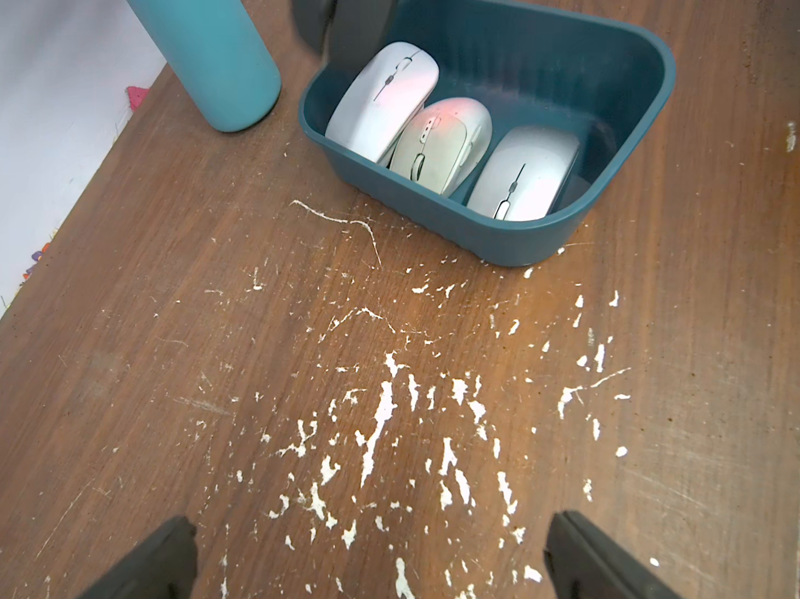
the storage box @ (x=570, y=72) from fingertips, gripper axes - 0.157 meters to the right, then 0.121 meters up, then 0.268 meters forward
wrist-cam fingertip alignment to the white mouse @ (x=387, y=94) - 0.019 meters to the right, then 0.108 meters up
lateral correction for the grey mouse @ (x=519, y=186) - right
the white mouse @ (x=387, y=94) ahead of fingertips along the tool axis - 0.283 meters
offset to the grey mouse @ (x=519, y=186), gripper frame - 0.111 meters to the right, then 0.051 meters up, then 0.213 meters forward
